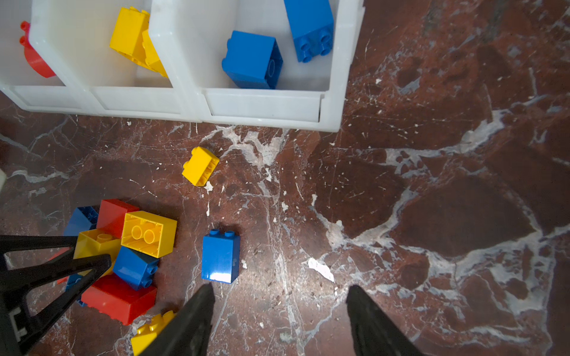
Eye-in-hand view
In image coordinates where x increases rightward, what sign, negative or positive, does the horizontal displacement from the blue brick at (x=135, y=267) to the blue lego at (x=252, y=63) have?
positive
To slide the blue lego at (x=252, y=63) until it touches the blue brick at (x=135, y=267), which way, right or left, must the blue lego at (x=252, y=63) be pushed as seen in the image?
left
